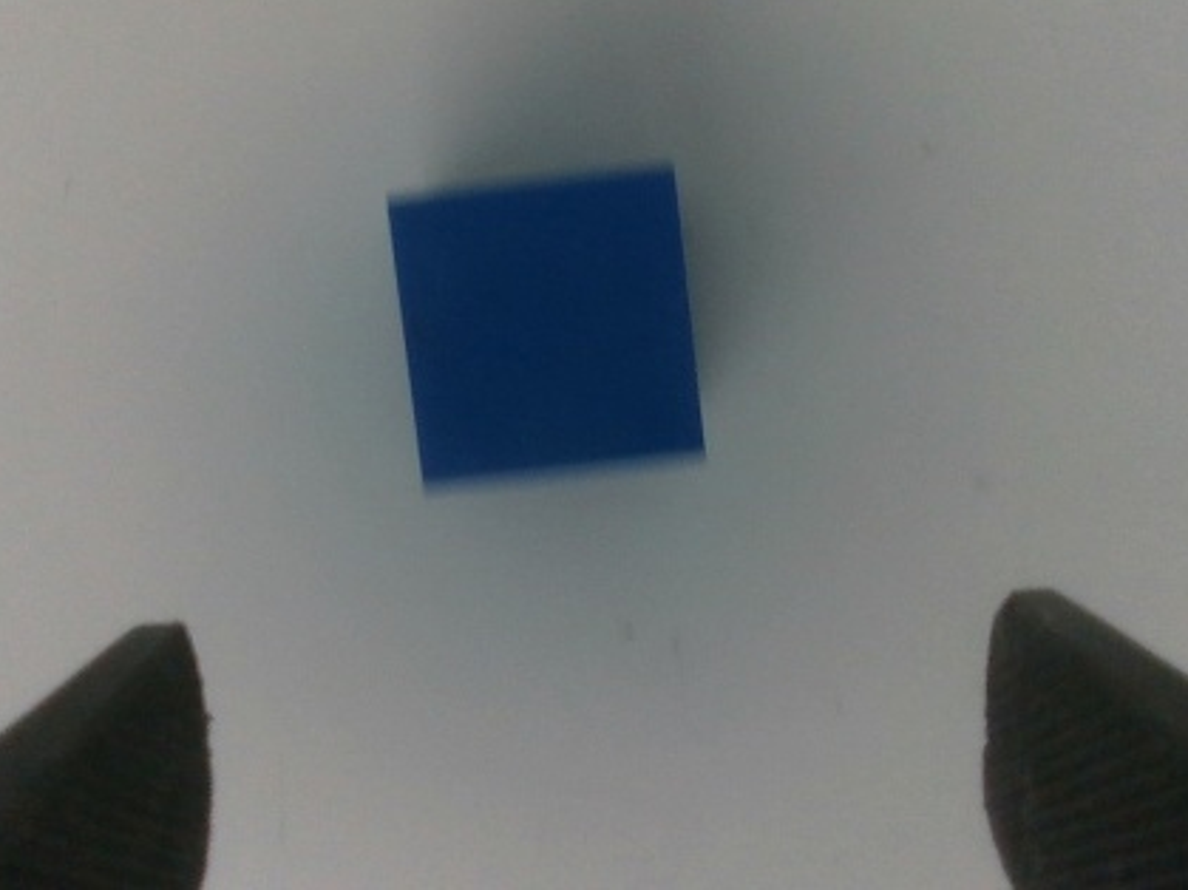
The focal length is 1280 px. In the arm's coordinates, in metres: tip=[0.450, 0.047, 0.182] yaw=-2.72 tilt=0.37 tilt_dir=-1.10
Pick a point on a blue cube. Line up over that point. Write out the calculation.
Blue cube: pixel (542, 262)
Where the gripper would land: (609, 513)
Offset right in the picture ≈ -0.009 m
Offset up in the picture ≈ 0.049 m
Picture right, in the arm's axes = (cos(yaw), sin(yaw)) = (cos(-2.72), sin(-2.72)) = (-0.912, -0.409)
Picture up, in the arm's axes = (-sin(yaw), cos(yaw)) = (0.409, -0.912)
Move = offset right * picture right + offset up * picture up = -0.009 * (-0.912, -0.409) + 0.049 * (0.409, -0.912) = (0.028, -0.041) m
New position = tip + move = (0.450, 0.047) + (0.028, -0.041) = (0.478, 0.006) m
Length of the move = sqrt(0.028^2 + (-0.041)^2) = 0.050 m
Already lined up (within 0.02 m)? 0.050 >= 0.02, so no
